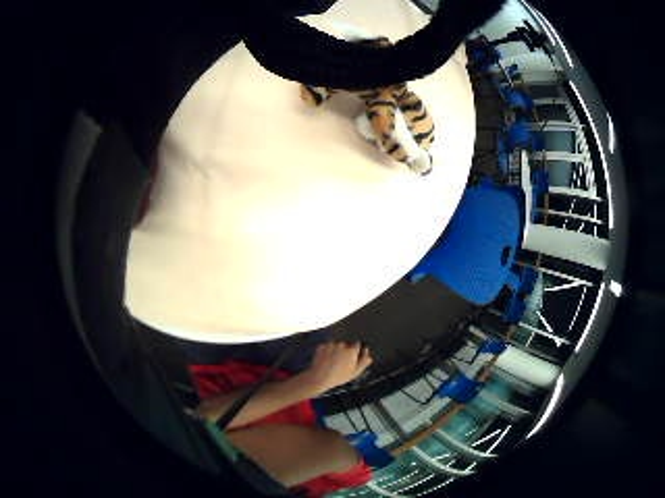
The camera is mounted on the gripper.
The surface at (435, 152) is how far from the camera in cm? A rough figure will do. About 23 cm.
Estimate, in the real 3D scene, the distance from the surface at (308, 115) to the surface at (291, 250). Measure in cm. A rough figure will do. About 16 cm.
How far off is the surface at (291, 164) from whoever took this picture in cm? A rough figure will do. About 16 cm.
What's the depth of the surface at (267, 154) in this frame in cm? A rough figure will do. About 14 cm.
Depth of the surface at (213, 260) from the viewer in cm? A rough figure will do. About 14 cm.
